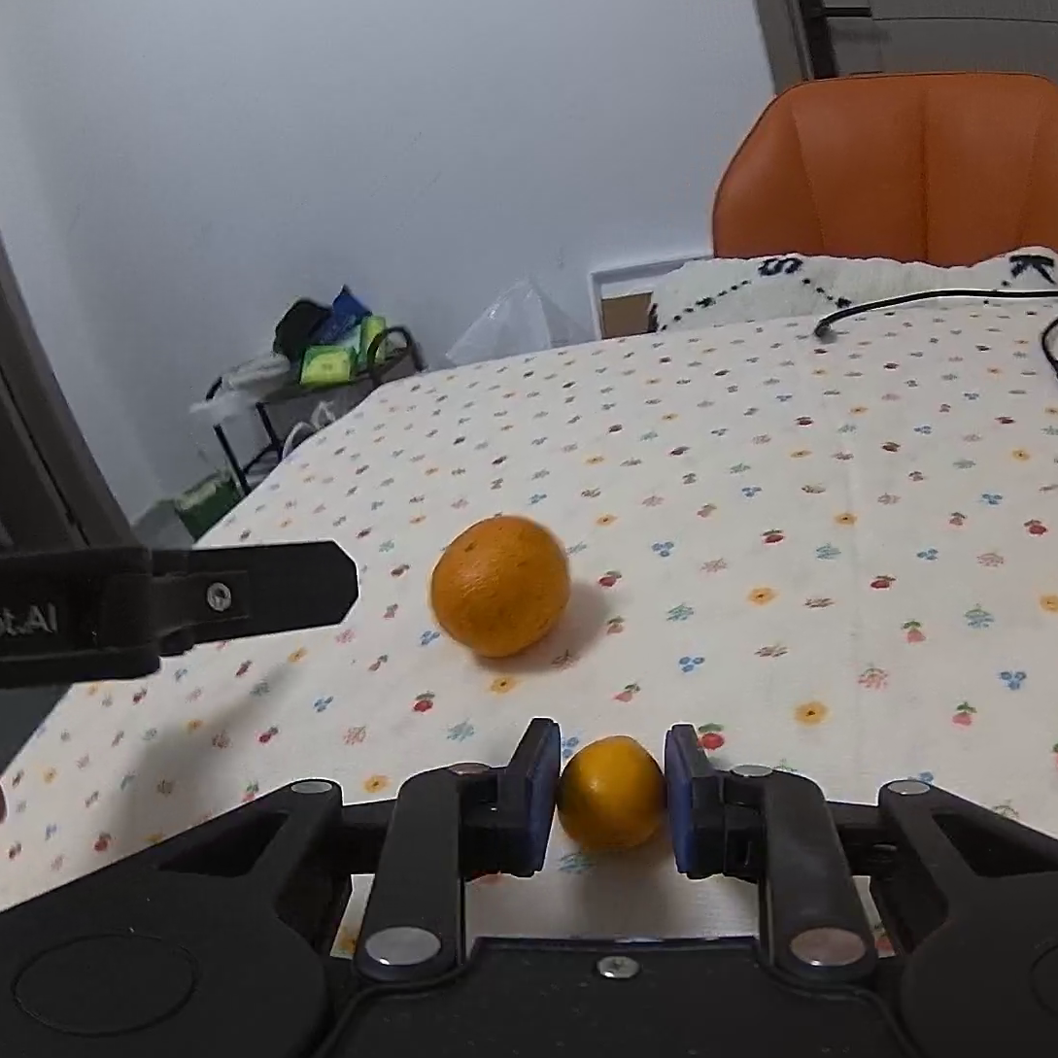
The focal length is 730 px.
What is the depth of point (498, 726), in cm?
19.9
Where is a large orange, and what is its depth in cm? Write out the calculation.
Position in the image: (500, 584)
Endpoints: (450, 638), (553, 535)
Size in pixels = sqrt((553 - 450)**2 + (638 - 535)**2) = 146 px
Real size ~ 4.4 cm
Distance = focal length * real size / size in pixels = 730 * 4.4 / 146 = 22.0 cm
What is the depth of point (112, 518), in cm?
229.8
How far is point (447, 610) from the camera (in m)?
0.210
